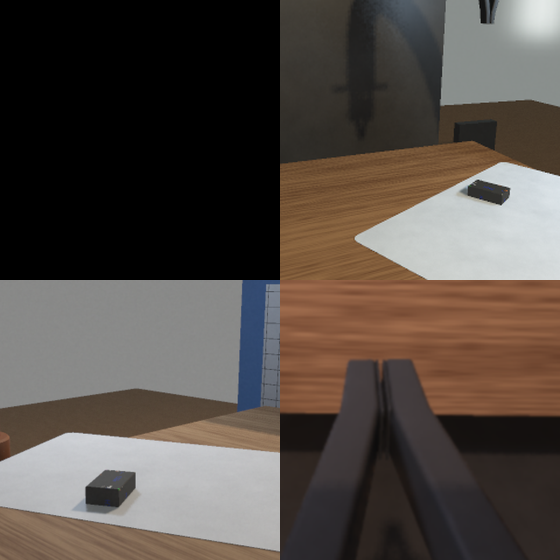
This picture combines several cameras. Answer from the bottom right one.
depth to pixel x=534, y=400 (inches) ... 22
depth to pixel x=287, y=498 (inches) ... 27
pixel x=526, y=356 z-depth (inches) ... 20
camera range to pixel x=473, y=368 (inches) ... 20
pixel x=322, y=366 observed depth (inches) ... 19
